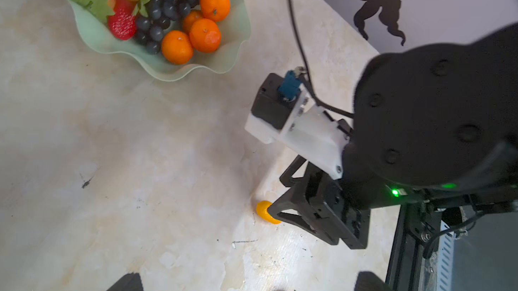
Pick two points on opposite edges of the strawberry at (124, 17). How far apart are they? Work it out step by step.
Physical size ≈ 4.5 cm
Edge pixels: (115, 36), (132, 3)
Size in pixels = √((132 - 115)² + (36 - 3)²) = 37 px
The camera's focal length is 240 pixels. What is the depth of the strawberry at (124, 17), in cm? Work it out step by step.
Depth = focal length · physical size / size in pixels = 240 · 4.5 / 37 = 29.2 cm
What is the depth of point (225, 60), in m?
0.316
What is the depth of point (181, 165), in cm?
30.3
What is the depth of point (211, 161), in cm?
32.0
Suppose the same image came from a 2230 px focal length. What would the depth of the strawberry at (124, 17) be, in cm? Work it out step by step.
Depth = focal length · physical size / size in pixels = 2230 · 4.5 / 37 = 271.2 cm
